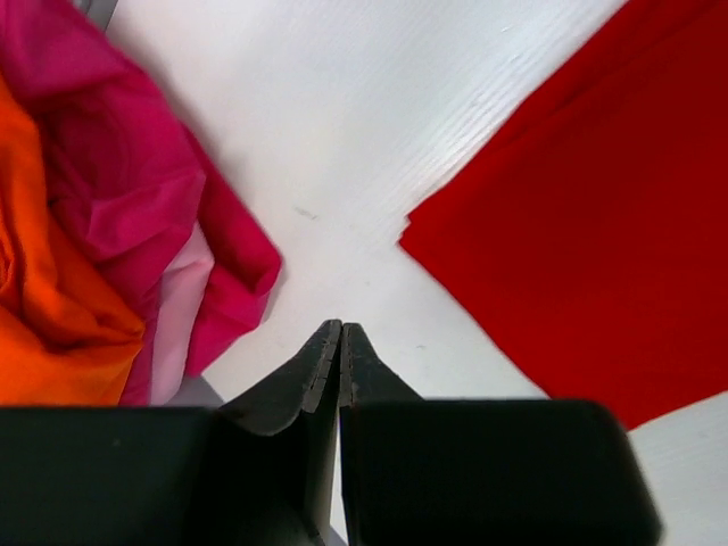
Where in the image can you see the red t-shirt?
(569,250)

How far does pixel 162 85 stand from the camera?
0.998 feet

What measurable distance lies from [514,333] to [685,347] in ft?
0.273

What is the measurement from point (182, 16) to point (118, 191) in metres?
0.121

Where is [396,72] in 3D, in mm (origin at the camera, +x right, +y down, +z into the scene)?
(20, -112, 237)

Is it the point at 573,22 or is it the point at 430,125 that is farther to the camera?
the point at 430,125

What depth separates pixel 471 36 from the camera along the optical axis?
0.711ft

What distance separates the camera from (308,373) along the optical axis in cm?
9.9

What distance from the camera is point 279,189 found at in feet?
0.963

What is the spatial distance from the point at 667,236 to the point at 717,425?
0.108 m

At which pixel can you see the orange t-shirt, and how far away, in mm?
(46, 330), 214 mm

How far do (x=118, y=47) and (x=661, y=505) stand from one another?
0.458 m

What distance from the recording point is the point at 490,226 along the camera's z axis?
9.62 inches

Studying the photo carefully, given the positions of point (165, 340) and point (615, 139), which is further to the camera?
point (165, 340)

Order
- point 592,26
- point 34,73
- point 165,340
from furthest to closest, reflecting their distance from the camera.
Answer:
point 165,340 → point 34,73 → point 592,26

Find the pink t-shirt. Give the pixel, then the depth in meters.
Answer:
(125, 193), 0.253 meters

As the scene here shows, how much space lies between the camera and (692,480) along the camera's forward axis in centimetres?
24.6

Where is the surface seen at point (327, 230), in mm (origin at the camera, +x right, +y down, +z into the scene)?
(-21, -32, 289)

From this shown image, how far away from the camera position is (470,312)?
26.7cm

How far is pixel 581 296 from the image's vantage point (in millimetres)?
236
